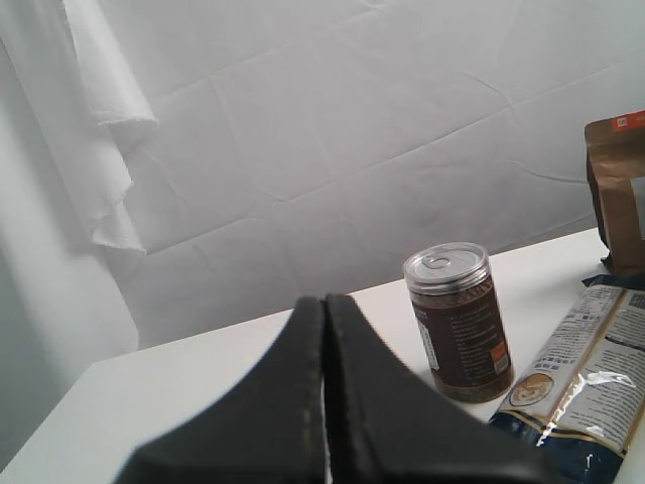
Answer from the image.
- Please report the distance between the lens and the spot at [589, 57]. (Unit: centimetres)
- About 66.7cm.
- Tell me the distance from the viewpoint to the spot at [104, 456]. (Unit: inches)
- About 18.0in.
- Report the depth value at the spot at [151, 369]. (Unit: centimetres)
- About 58.5cm.
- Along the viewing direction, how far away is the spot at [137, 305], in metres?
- About 0.780m.
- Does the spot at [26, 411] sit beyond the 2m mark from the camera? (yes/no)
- No.
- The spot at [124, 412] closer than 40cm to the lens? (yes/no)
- No.
